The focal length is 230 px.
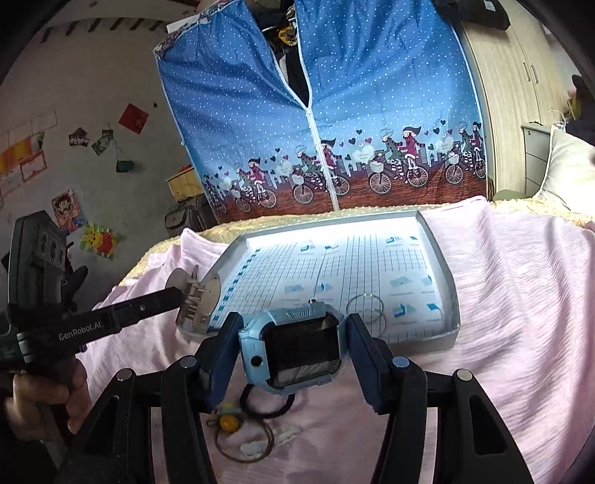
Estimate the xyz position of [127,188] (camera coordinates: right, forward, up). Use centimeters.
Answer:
(-164.2, 173.7, 70.2)

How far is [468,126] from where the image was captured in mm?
624

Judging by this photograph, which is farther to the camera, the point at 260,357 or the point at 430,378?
the point at 260,357

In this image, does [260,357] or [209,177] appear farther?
[209,177]

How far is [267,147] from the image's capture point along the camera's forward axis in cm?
97.2

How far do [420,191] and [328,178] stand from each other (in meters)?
0.413

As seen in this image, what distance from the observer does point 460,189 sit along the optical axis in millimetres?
793

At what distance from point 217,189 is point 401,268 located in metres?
1.170

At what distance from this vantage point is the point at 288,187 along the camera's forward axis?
1063 mm

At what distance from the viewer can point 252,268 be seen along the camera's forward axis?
393 mm

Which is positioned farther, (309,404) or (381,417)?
(309,404)

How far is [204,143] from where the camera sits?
106.4cm

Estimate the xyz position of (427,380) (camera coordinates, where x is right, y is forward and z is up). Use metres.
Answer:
(0.046, 0.061, -0.042)

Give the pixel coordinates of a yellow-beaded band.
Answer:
(229, 424)

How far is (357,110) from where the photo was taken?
749 mm

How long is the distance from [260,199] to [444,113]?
3.179 feet

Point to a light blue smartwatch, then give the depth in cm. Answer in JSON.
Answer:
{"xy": [297, 350], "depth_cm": 9.6}

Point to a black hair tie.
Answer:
(267, 403)

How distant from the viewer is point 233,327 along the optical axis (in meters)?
0.102

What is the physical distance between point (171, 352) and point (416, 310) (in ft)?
1.043
